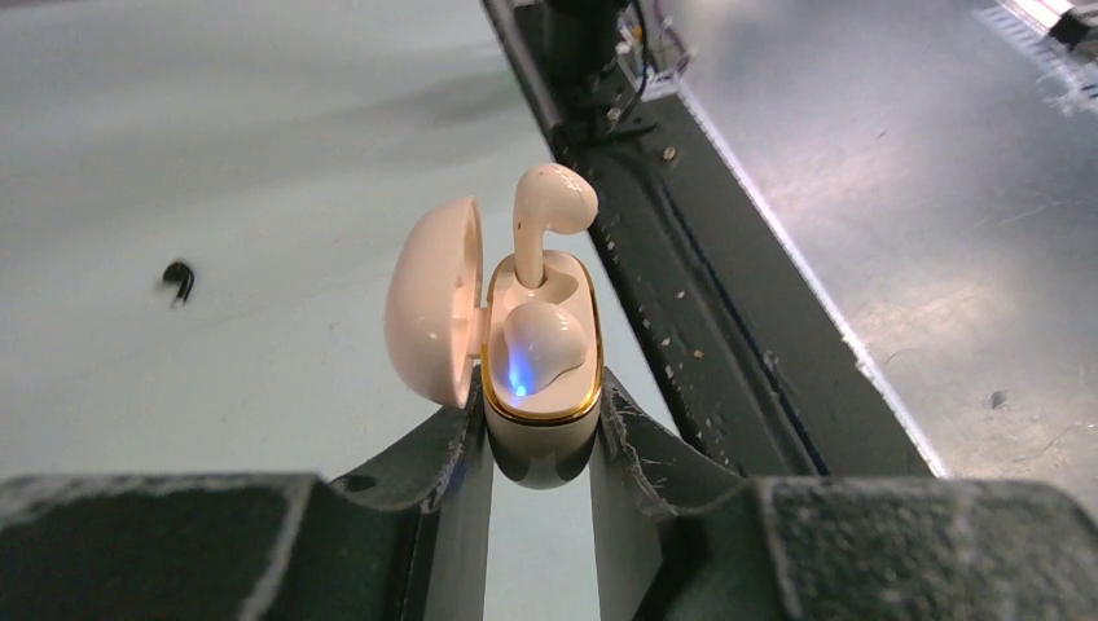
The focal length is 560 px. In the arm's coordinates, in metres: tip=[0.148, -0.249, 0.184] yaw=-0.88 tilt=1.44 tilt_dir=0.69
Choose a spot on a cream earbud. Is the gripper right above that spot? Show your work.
Cream earbud: pixel (554, 194)
Spot straight below the gripper: (547, 382)
Gap right in the image ≈ 0.002 m
Gap up in the image ≈ 0.022 m
Image right, in the arm's axes = (cos(yaw), sin(yaw)) = (cos(-0.88), sin(-0.88)) = (0.637, -0.771)
Image up, in the arm's axes = (-sin(yaw), cos(yaw)) = (0.771, 0.637)
Move = gap right · image right + gap up · image up = 0.002 · (0.637, -0.771) + 0.022 · (0.771, 0.637) = (0.018, 0.012) m
New position = tip + move = (0.148, -0.249) + (0.018, 0.012) = (0.166, -0.237) m
Distance to move = √(0.018² + 0.012²) = 0.022 m
Lined up (within 0.02 m)? 0.022 ≥ 0.02, so no
